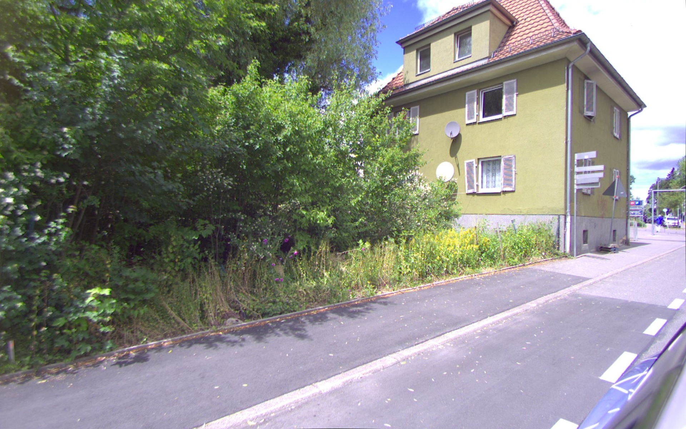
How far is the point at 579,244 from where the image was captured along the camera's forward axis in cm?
1267

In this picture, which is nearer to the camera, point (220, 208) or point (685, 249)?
point (220, 208)

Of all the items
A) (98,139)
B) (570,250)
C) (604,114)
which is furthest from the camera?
(604,114)

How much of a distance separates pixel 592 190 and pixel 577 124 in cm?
279

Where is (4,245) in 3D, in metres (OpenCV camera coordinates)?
(-2.94, 0.30, 3.12)

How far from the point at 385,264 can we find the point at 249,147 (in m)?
3.52

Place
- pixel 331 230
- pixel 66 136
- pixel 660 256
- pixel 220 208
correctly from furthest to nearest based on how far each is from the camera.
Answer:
1. pixel 660 256
2. pixel 331 230
3. pixel 220 208
4. pixel 66 136

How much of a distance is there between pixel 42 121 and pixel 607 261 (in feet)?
44.7

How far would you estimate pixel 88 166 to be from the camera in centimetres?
401

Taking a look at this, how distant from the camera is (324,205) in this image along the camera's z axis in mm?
6958

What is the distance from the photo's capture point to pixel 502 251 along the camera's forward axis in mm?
9659

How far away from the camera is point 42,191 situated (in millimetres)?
3552

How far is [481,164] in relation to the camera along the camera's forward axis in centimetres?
1428

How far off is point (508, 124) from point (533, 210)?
320 cm

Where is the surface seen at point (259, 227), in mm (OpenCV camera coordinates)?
(-1366, 285, 6140)

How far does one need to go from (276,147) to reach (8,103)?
3.63 m

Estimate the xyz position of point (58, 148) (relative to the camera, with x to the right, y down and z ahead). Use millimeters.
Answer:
(-2860, -606, 3620)

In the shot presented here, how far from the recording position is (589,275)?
8679 mm

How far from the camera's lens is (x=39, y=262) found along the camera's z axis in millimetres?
3347

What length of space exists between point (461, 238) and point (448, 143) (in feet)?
25.4

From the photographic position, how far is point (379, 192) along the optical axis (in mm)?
9657

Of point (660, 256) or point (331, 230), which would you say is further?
point (660, 256)

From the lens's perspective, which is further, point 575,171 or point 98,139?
point 575,171
